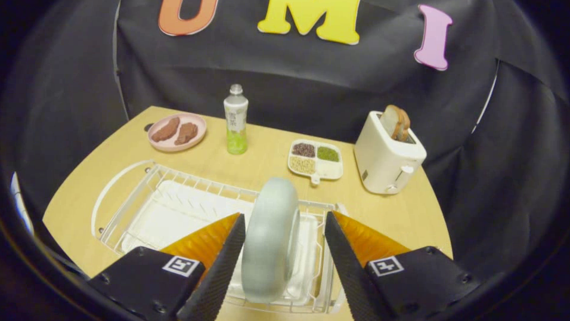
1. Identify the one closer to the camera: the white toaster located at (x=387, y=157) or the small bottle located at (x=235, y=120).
The white toaster
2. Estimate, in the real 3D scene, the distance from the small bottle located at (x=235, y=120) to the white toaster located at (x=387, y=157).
~15.6 in
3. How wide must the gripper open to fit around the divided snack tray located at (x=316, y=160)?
~6.8 in
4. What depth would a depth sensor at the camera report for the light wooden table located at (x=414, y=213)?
~17.2 in
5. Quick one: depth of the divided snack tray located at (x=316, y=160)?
~22.6 in
